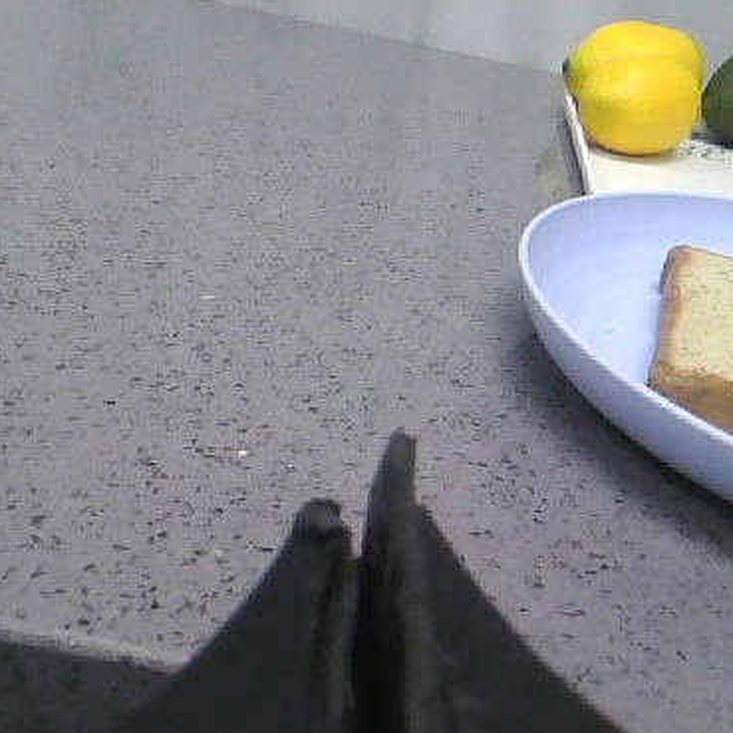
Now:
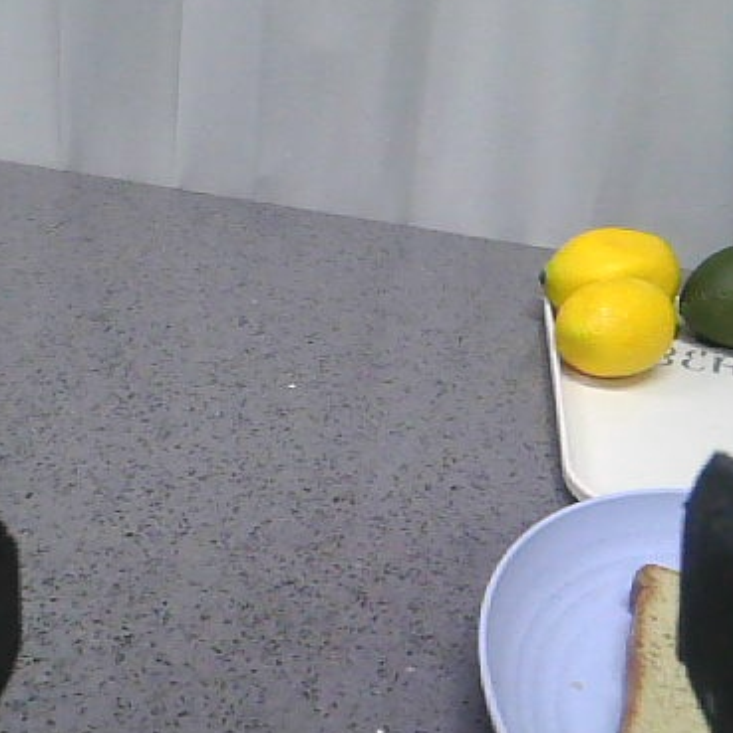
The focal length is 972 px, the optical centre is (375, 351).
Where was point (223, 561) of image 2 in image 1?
[252, 228]
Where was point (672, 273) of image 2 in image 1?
[697, 61]
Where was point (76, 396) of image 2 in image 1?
[95, 113]
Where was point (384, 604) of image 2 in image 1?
[414, 272]
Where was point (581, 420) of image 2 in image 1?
[603, 180]
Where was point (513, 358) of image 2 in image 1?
[534, 136]
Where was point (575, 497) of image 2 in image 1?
hidden
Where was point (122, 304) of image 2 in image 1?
[137, 62]
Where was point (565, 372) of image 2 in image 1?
[586, 148]
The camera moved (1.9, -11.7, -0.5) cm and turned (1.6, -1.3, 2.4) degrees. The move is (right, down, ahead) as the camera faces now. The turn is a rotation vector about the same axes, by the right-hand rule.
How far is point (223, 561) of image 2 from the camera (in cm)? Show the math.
In image 1: (252, 228)
Lens distortion: small
Corrected for the turn = (252, 228) rotated by (-1.6, 1.3, -2.4) degrees = (270, 261)
Parallax in y = 261 - 561 = -300 px
Pixels from centre = 261 - 351 = -90 px
Depth = (focal length * move down - pixels from centre * move ahead) / parallax = (972 * (-11.7) - (-90) * (-0.5)) / (-300) = (-11372.4 - 45) / (-300) = -11417.4 / (-300) = 38.1 cm
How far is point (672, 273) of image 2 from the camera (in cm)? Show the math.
In image 1: (697, 61)
Lens distortion: small
Corrected for the turn = (697, 61) rotated by (-1.6, 1.3, -2.4) degrees = (707, 75)
Parallax in y = 75 - 273 = -198 px
Pixels from centre = 75 - 351 = -276 px
Depth = (focal length * move down - pixels from centre * move ahead) / parallax = (972 * (-11.7) - (-276) * (-0.5)) / (-198) = (-11372.4 - 138) / (-198) = -11510.4 / (-198) = 58.1 cm
